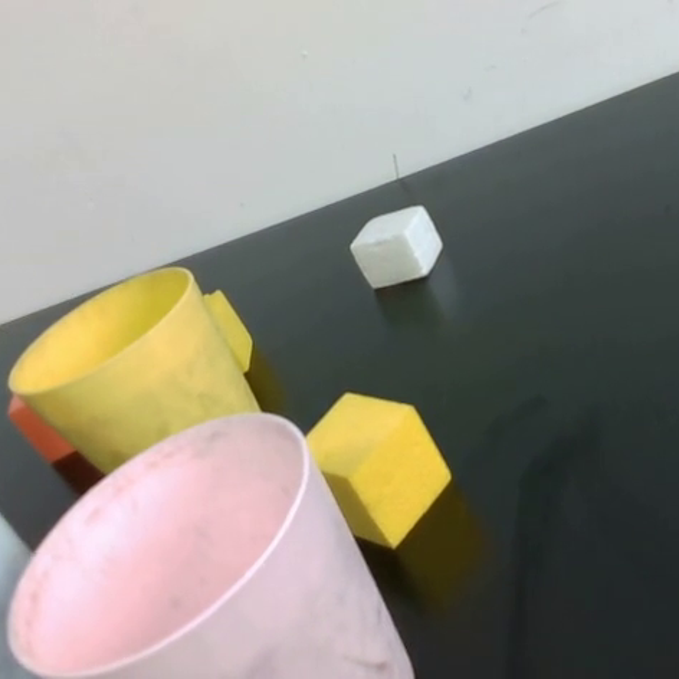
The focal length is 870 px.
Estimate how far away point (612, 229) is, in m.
0.379
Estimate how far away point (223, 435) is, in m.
0.244
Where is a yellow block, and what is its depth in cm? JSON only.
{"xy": [371, 445], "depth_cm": 26.9}
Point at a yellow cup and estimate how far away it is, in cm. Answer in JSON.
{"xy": [146, 363], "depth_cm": 32.7}
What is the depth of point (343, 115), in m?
0.525
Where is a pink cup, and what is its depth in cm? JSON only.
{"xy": [209, 563], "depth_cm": 25.7}
